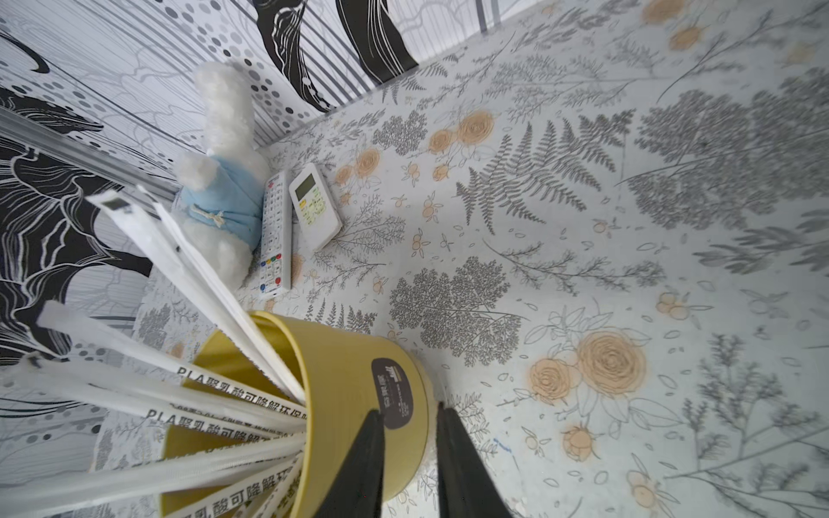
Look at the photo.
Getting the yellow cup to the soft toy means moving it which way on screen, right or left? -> Left
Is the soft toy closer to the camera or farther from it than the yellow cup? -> Farther
